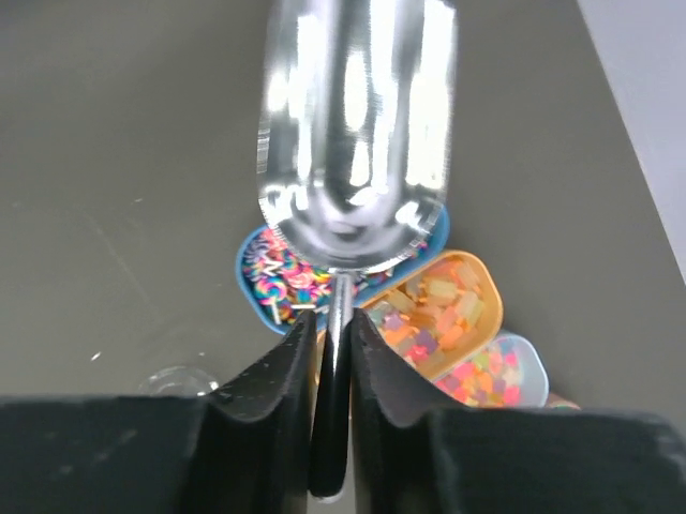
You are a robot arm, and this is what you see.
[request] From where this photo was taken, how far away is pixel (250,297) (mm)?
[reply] 349
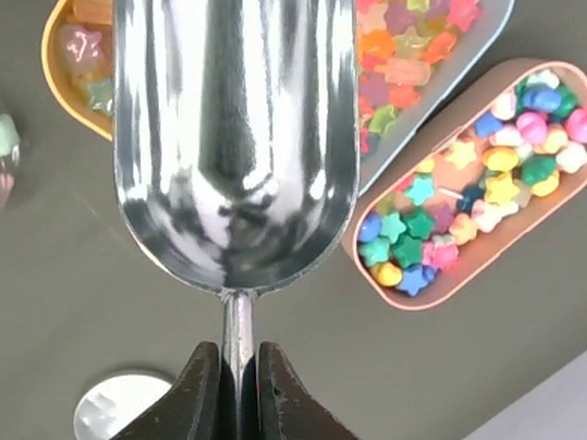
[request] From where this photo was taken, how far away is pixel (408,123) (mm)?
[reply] 380
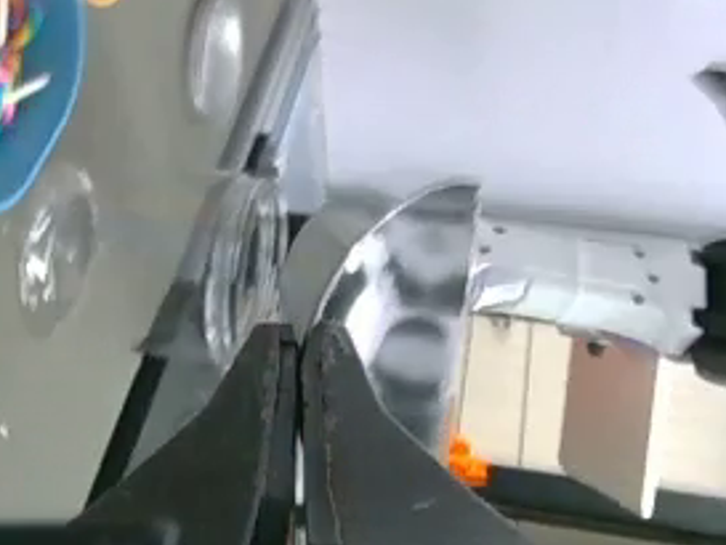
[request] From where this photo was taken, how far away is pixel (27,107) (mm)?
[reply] 371
